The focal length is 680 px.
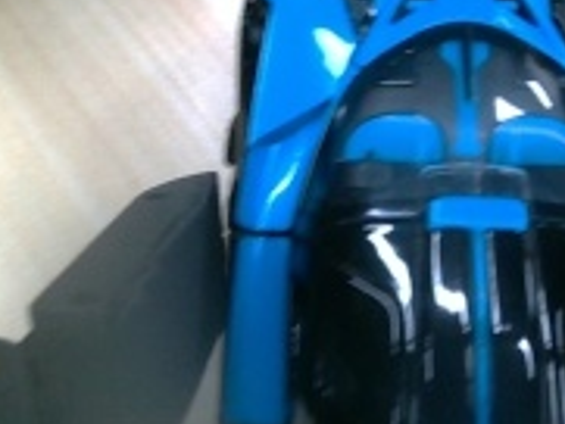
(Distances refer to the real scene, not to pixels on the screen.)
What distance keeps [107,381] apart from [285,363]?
0.020 metres

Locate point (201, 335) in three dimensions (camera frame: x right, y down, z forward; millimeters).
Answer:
(-9, 14, 83)

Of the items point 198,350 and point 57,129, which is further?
point 57,129

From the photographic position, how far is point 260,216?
3.19 inches

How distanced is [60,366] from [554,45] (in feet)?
0.211

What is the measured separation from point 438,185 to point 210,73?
0.063 meters

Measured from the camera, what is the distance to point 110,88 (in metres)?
0.129

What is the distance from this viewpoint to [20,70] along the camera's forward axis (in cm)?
13.4

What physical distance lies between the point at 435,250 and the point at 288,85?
0.091 feet

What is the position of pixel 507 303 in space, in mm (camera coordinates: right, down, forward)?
(24, 10, 70)

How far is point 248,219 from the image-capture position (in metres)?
0.082

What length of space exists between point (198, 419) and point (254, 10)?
0.181 feet

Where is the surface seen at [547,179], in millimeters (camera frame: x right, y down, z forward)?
(31, -4, 75)

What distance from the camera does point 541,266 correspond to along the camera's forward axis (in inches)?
2.81

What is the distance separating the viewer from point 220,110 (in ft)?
0.407

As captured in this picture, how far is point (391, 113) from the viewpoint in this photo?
0.264ft

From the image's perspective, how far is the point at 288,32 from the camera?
8.5cm

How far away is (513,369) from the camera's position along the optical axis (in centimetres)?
6.9

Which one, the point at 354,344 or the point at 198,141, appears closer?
the point at 354,344

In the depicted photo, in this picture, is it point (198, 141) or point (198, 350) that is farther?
point (198, 141)

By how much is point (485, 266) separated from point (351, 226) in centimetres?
1.6
